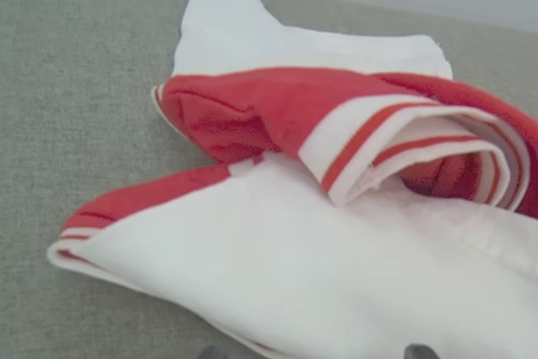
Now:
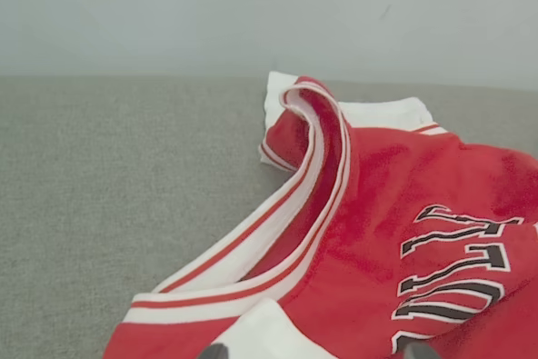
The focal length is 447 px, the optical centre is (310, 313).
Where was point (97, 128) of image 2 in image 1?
out of view
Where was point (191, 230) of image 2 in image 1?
out of view
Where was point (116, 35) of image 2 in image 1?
out of view
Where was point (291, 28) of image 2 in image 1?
out of view
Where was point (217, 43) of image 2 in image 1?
out of view
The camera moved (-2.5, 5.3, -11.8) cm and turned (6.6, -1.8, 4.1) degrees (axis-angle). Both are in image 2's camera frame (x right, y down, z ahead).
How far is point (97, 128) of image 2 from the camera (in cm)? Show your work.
In image 1: out of view, so can't triangulate
Depth ≈ 28.3 cm
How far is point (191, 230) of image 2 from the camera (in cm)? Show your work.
In image 1: out of view, so can't triangulate
Depth ≈ 24.6 cm
